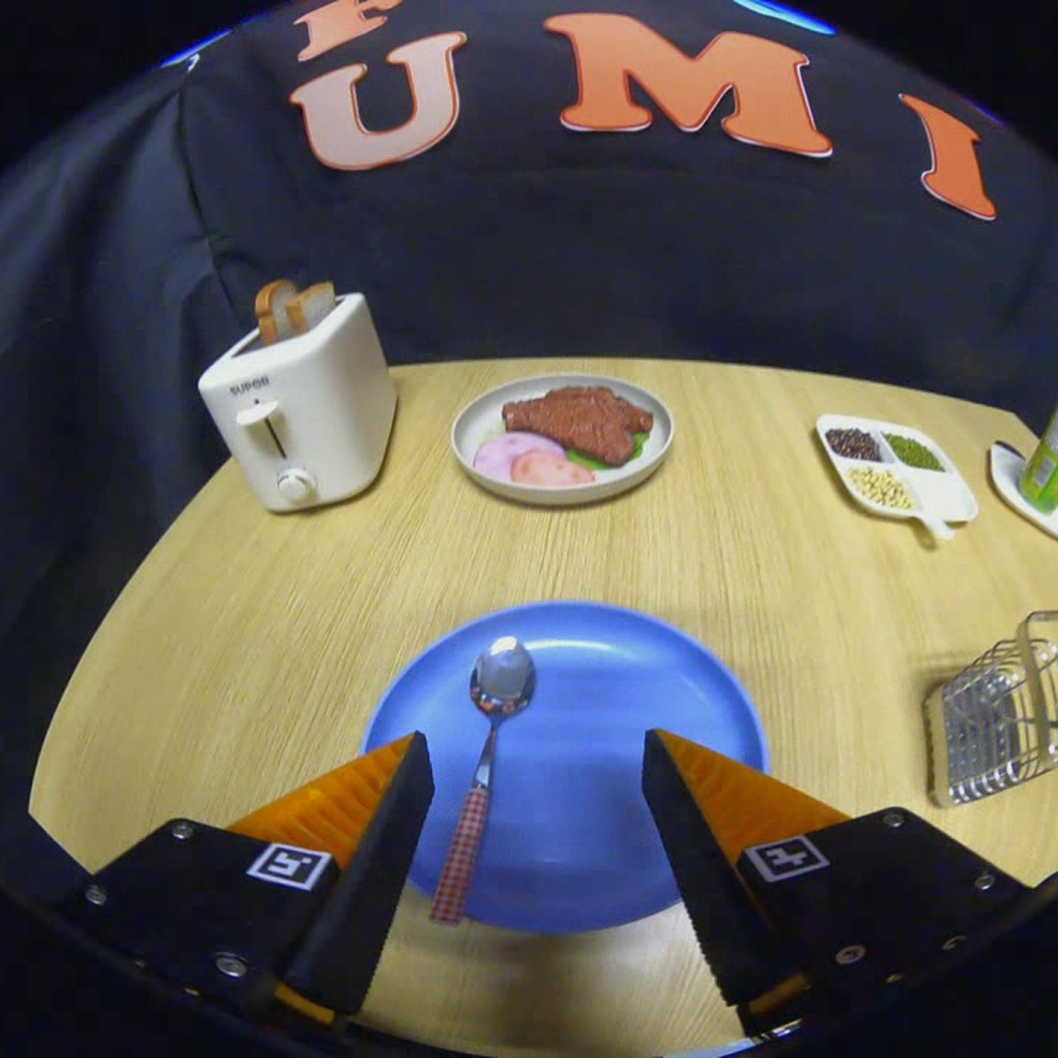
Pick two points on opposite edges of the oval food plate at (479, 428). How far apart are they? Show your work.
Physical size ~ 20.5 cm
Opposite edges: (451, 439), (670, 439)
Size in the image = 670 - 451 = 219 px
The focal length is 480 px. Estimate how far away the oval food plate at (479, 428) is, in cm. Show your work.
Distance from the camera = focal length * physical size / size in the image = 480 * 20.5 / 219 = 44.9 cm
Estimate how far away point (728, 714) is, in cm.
22.7
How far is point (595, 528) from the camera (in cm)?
36.5
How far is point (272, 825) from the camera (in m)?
0.08
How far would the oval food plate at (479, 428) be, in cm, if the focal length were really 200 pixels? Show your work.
Distance from the camera = focal length * physical size / size in the image = 200 * 20.5 / 219 = 18.7 cm
